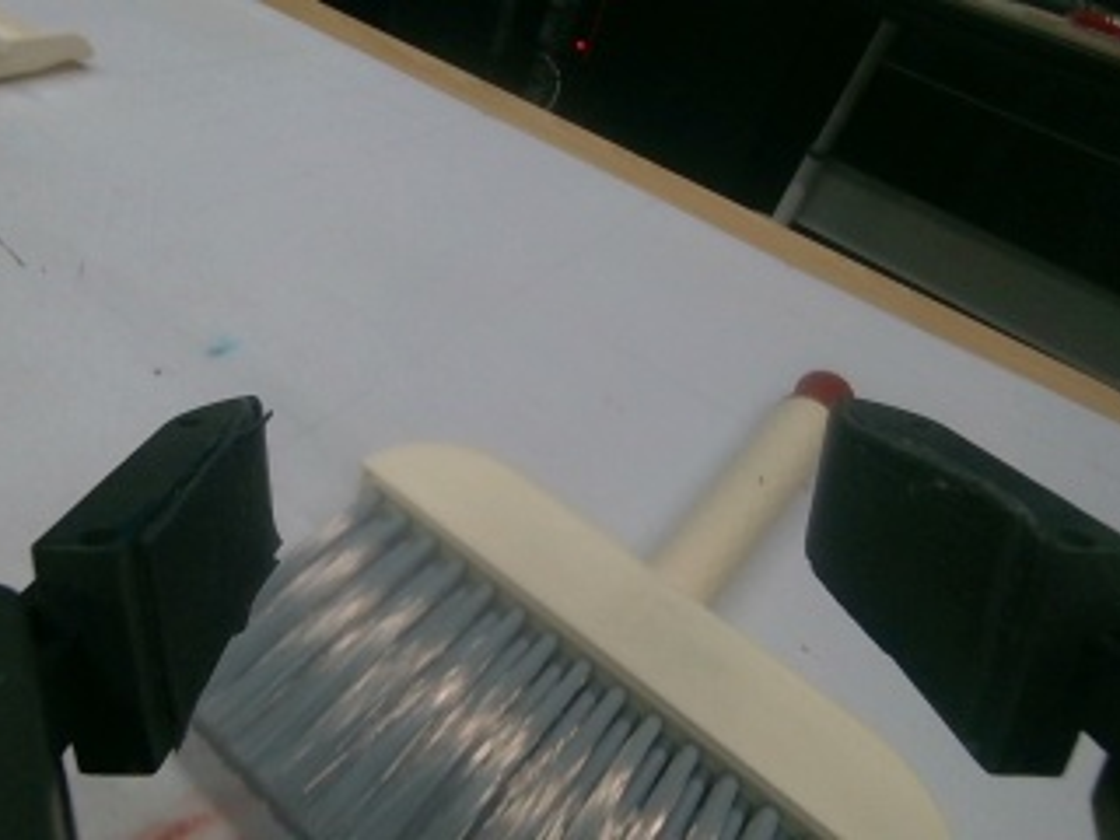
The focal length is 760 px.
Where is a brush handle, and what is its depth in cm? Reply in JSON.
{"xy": [764, 477], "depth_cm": 25.4}
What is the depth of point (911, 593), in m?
0.08
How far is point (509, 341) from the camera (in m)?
0.29
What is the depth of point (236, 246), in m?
0.29
